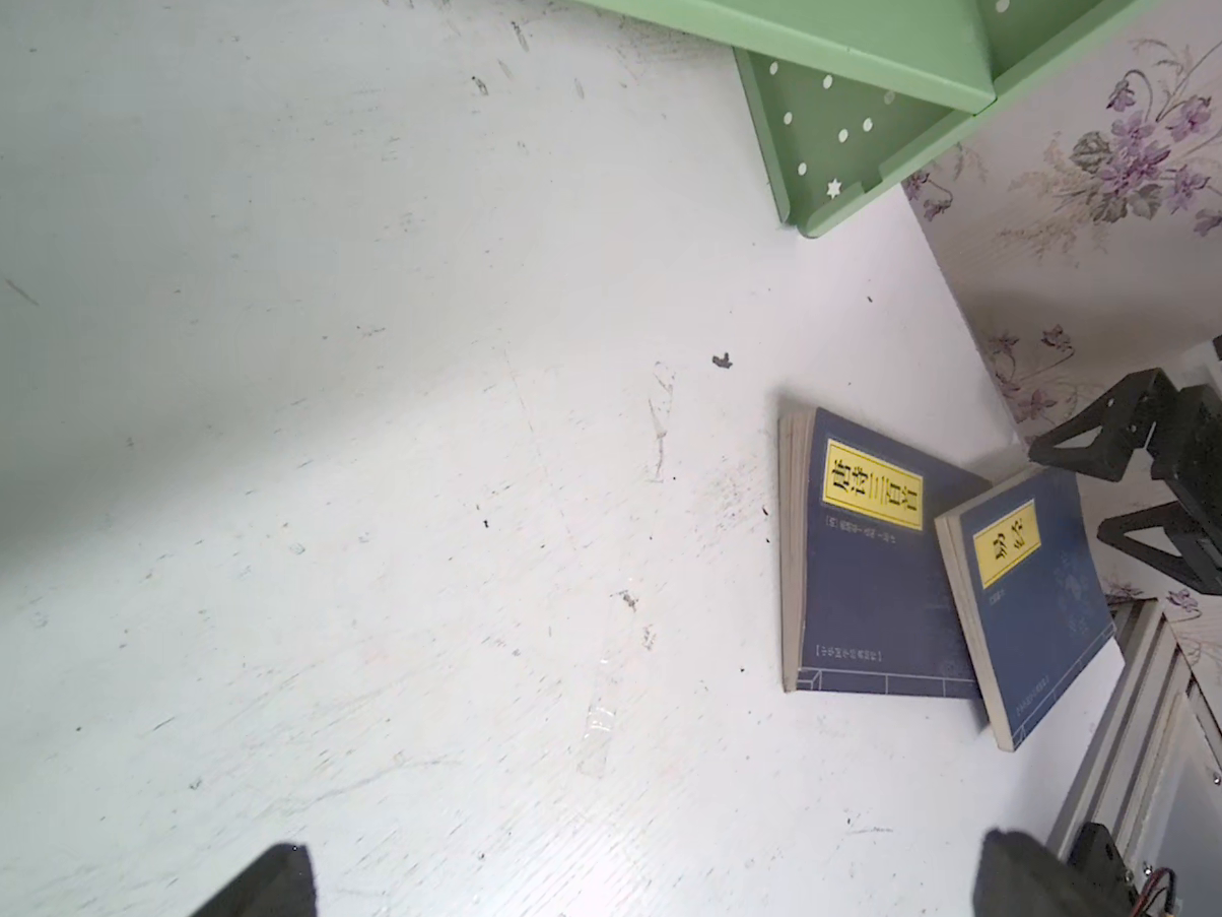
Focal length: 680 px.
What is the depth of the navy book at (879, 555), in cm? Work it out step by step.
Actual size ≈ 13.0 cm
Edges: (874, 692), (885, 436)
Size in pixels = √((885 − 874)² + (692 − 436)²) = 256 px
Depth = focal length × actual size / size in pixels = 680 × 13.0 / 256 = 34.5 cm
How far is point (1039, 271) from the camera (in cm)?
53.4
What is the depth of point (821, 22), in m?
0.23
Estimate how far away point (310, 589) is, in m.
0.22
